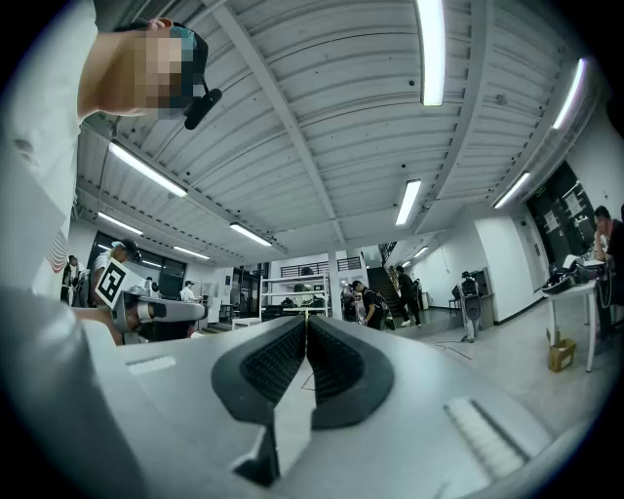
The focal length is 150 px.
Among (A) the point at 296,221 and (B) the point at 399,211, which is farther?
(A) the point at 296,221

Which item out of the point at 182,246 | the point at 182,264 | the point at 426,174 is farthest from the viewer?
the point at 182,264

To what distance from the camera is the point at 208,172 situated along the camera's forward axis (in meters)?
1.879

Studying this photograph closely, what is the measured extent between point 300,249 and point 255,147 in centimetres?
362.0

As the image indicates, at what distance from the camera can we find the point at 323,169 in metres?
2.054

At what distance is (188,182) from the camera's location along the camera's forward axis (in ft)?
6.442

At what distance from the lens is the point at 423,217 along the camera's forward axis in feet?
9.899

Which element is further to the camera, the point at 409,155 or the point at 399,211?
the point at 399,211

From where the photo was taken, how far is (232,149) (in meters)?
1.610

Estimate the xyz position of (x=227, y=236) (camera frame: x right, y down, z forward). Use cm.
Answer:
(-233.2, -28.2, 389.1)

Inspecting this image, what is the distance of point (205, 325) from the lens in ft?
16.709

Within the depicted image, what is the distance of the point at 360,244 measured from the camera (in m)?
4.413

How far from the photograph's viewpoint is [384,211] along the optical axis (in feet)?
10.179

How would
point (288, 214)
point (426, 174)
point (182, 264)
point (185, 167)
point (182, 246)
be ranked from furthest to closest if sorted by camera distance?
point (182, 264)
point (182, 246)
point (288, 214)
point (426, 174)
point (185, 167)

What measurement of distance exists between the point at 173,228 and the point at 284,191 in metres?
3.456

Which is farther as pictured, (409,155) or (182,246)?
(182,246)

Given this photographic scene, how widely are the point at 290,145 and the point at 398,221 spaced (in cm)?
239.2

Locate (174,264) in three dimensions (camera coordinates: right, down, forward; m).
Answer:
(-5.926, 0.805, 5.096)

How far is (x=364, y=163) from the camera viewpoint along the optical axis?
194.4cm

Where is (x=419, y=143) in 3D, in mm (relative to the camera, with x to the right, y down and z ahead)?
(1537, -1433, 1529)

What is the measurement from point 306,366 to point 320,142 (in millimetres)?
3620

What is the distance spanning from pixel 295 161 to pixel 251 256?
15.155 feet

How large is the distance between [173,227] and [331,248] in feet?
15.430
